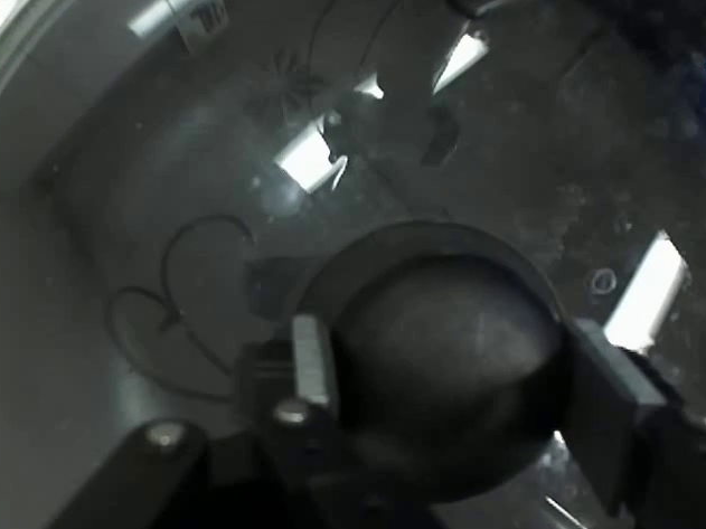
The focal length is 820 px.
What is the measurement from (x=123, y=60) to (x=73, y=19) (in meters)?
0.02

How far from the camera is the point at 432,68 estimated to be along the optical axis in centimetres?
24.7

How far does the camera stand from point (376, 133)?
25.0 cm

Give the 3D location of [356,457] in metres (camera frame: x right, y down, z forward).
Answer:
(0.000, 0.027, 0.114)

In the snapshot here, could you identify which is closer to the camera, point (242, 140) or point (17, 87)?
point (17, 87)

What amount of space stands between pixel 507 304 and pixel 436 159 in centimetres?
9.4

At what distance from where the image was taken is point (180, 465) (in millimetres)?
108

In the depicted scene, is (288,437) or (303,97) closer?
(288,437)

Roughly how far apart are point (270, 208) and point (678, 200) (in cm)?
11.8

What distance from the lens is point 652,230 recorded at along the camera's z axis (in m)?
0.24

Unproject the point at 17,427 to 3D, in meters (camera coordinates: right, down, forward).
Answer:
(-0.094, 0.046, 0.224)

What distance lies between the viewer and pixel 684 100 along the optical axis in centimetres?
23.6

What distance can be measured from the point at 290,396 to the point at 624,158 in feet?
0.49

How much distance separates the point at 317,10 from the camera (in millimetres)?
243

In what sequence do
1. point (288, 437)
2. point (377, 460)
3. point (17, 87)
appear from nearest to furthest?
point (288, 437)
point (377, 460)
point (17, 87)

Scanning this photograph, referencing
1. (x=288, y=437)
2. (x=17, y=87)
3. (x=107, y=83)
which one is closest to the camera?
(x=288, y=437)

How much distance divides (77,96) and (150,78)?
0.073 feet

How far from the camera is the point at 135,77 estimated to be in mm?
240

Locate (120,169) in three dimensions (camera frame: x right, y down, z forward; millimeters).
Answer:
(-71, -29, 247)

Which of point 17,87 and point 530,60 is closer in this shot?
point 17,87

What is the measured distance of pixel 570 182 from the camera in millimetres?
245

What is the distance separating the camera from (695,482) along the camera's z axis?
107 mm
